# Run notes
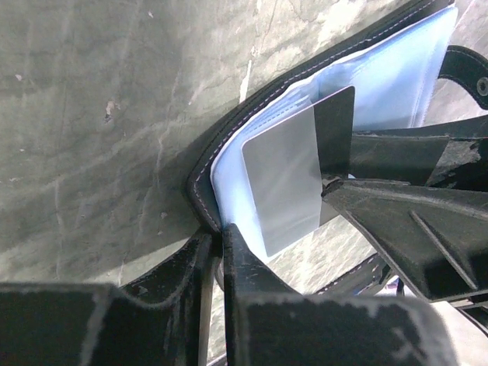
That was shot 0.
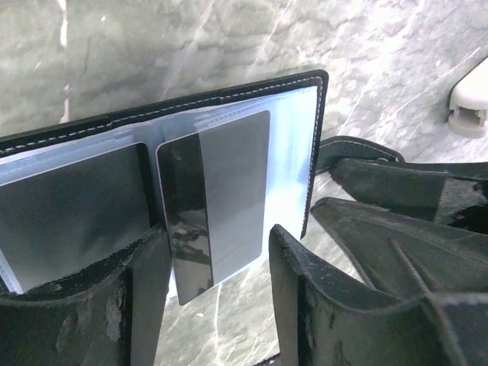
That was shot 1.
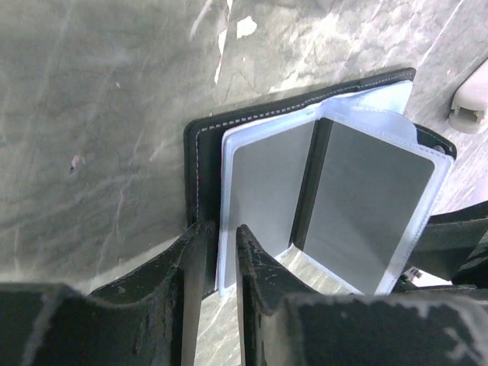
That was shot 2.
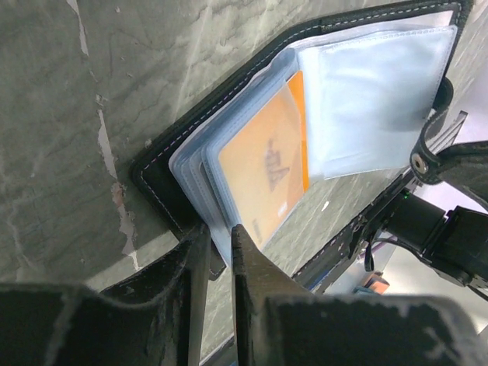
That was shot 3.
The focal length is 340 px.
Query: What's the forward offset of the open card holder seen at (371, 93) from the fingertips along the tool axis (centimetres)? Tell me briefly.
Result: The open card holder seen at (371, 93) is 5.7 cm ahead.
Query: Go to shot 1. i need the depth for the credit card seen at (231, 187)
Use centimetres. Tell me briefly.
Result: Estimated at 15.1 cm.
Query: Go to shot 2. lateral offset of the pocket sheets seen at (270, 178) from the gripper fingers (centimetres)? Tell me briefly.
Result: Best guess: 2.3 cm to the right.
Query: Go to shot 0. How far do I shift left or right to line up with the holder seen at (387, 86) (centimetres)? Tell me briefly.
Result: 7.6 cm to the right, roughly.
